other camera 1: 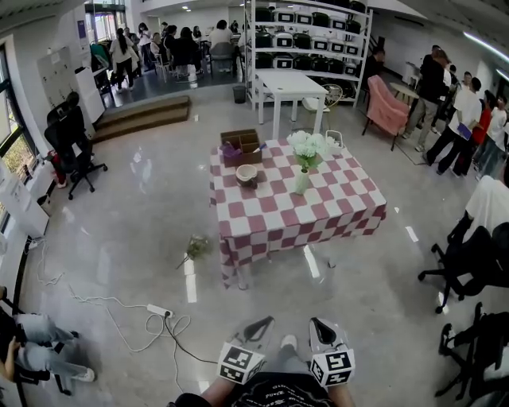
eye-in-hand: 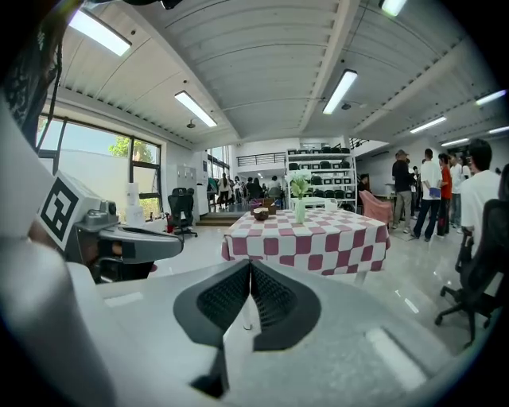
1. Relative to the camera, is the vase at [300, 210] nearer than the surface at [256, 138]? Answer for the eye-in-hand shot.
yep
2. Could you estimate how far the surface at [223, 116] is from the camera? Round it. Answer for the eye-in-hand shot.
around 2.3 m
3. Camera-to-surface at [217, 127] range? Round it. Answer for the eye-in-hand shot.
around 3.1 m
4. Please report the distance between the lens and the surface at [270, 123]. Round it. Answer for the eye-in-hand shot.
around 3.1 m
